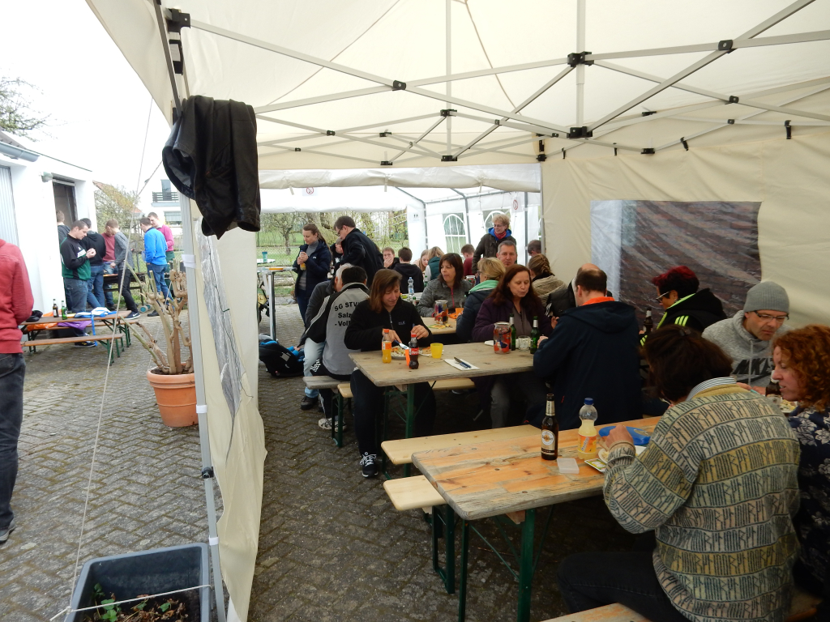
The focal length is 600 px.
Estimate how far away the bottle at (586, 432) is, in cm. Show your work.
Edge pixels: (589, 397), (587, 459)
True span ≈ 24.6 cm
Span in the image = √((589 − 587)² + (459 − 397)²) = 62 px
Depth = focal length × true span / span in the image = 600 × 24.6 / 62 = 238.1 cm
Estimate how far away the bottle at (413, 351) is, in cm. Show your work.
Edge pixels: (413, 327), (413, 369)
True span ≈ 25.3 cm
Span in the image = 369 − 327 = 42 px
Depth = focal length × true span / span in the image = 600 × 25.3 / 42 = 361.4 cm
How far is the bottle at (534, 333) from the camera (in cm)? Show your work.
Edge pixels: (536, 317), (533, 354)
True span ≈ 25.1 cm
Span in the image = √((536 − 533)² + (354 − 317)²) = 37 px
Depth = focal length × true span / span in the image = 600 × 25.1 / 37 = 407.0 cm
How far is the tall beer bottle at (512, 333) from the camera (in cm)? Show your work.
Edge pixels: (511, 312), (514, 350)
True span ≈ 25.5 cm
Span in the image = √((514 − 511)² + (350 − 312)²) = 38 px
Depth = focal length × true span / span in the image = 600 × 25.5 / 38 = 402.6 cm
